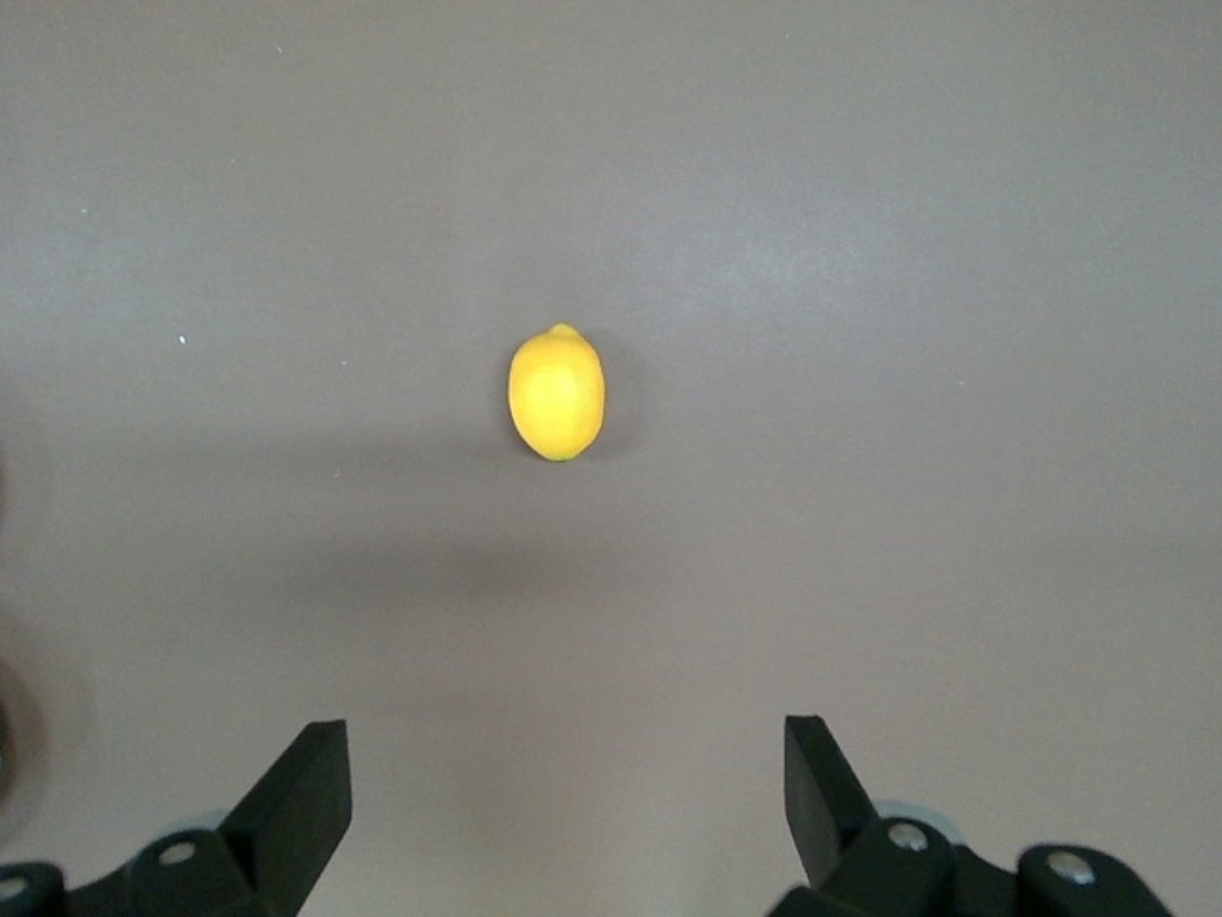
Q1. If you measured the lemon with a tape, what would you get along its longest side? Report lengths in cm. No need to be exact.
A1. Approx. 9 cm.

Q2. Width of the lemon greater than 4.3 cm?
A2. Yes.

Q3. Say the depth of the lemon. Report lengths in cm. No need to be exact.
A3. Approx. 48 cm.

